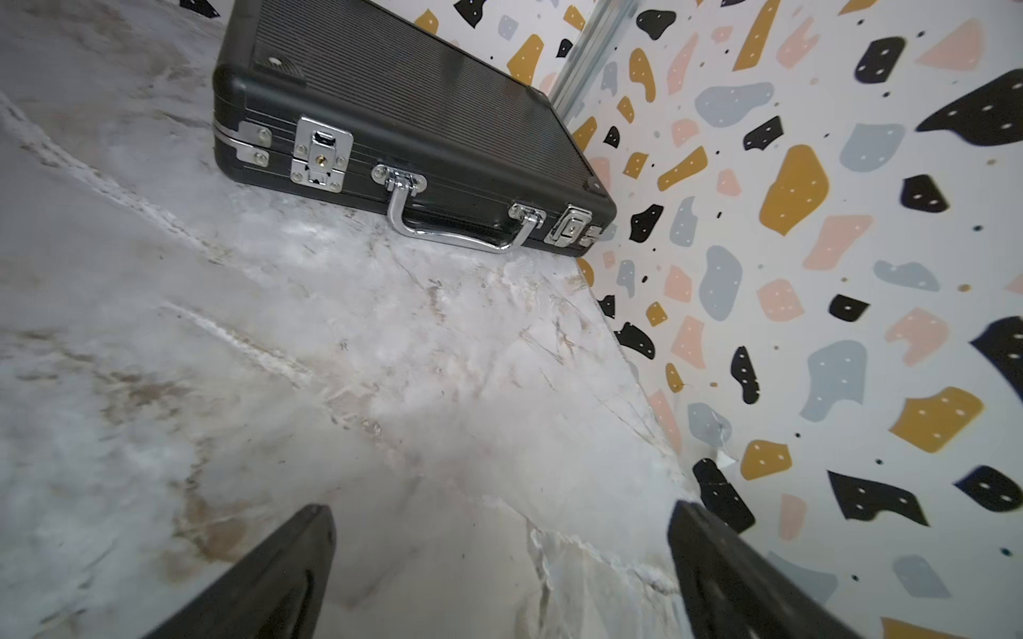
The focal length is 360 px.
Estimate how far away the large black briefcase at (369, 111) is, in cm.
24.8
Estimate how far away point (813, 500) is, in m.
0.259
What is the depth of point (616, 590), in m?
0.186
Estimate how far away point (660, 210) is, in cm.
36.8
